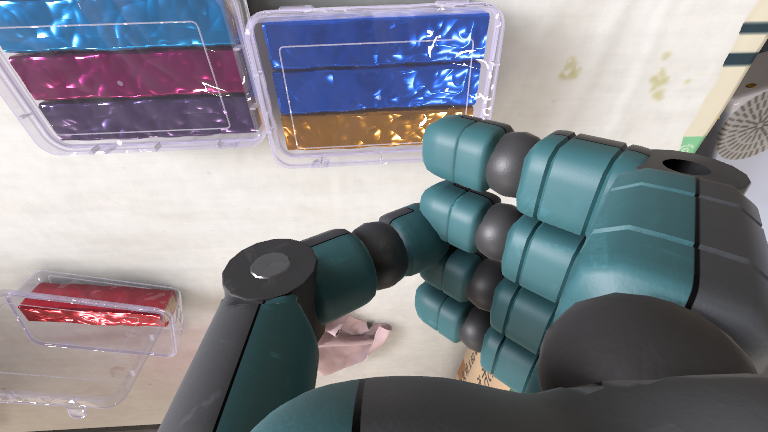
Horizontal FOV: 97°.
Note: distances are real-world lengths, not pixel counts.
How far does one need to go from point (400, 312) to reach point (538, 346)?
388 millimetres

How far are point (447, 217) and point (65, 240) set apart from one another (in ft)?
1.509

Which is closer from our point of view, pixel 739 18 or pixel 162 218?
pixel 739 18

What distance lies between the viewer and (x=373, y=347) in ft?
1.742

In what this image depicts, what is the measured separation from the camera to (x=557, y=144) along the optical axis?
0.099m

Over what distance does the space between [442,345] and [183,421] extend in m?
0.541

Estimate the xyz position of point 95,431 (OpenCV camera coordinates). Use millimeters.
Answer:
(-1947, 1454, 2293)

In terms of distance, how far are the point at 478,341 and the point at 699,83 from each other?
337 millimetres

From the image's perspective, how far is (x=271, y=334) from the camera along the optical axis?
0.092 m

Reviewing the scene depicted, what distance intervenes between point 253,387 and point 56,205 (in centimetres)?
41.8

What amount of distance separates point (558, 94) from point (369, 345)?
1.453ft

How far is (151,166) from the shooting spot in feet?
1.089

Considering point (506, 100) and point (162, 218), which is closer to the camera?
point (506, 100)

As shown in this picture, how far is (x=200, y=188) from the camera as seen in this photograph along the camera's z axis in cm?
35.1

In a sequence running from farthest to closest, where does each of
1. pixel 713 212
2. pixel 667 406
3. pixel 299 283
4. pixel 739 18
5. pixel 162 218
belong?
pixel 162 218 > pixel 739 18 > pixel 299 283 > pixel 713 212 > pixel 667 406

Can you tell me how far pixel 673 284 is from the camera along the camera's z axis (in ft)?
0.165

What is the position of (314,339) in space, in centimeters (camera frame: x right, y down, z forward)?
(-2.1, 3.8, 10.4)

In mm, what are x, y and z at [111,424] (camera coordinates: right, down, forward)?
(-555, 425, 693)

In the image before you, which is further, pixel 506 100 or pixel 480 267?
pixel 506 100

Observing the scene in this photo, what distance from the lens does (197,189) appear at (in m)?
0.351

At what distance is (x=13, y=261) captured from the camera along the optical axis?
0.401 meters

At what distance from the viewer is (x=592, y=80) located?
0.300 m

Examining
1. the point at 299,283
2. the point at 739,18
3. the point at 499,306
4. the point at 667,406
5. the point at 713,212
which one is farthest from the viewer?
the point at 739,18
